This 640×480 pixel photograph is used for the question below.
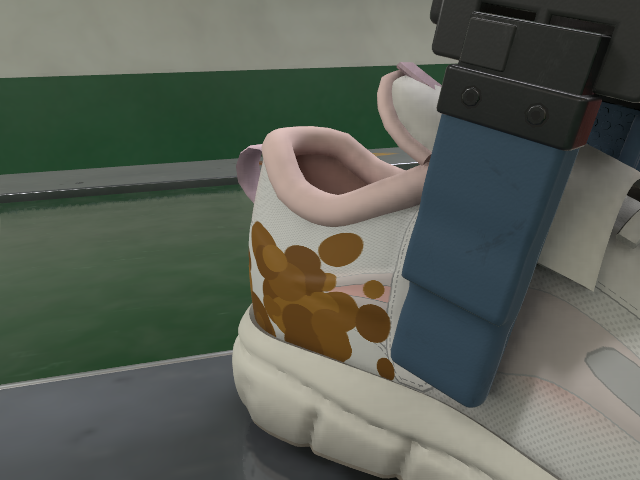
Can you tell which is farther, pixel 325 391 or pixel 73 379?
pixel 73 379

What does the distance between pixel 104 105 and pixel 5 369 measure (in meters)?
2.764

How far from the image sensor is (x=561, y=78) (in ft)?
0.364

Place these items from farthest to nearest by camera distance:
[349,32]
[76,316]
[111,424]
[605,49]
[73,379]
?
[349,32], [76,316], [73,379], [111,424], [605,49]

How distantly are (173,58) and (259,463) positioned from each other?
2.919 meters

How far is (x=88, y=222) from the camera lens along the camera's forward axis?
0.681 metres

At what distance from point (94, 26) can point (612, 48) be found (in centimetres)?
303.2

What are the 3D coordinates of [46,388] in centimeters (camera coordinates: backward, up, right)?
(-26.7, -7.2, -13.2)

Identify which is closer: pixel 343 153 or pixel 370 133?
pixel 343 153

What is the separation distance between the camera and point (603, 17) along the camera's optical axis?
4.22 inches

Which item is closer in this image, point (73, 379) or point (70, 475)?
point (70, 475)

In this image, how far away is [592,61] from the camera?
4.20 inches

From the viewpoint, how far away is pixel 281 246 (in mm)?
199

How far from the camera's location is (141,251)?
546 millimetres

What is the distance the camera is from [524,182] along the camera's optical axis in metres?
0.119

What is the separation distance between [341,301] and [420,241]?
0.050 metres

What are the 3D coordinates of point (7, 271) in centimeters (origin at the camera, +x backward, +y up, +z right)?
(-49.9, -2.8, -28.2)

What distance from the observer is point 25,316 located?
394 mm

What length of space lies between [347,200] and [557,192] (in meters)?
0.071

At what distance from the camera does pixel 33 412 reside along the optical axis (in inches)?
9.72

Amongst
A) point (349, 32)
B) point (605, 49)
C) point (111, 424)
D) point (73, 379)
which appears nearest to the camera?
point (605, 49)

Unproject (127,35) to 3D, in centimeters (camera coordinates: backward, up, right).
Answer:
(-276.5, 102.1, -96.1)

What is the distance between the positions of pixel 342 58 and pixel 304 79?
0.804ft
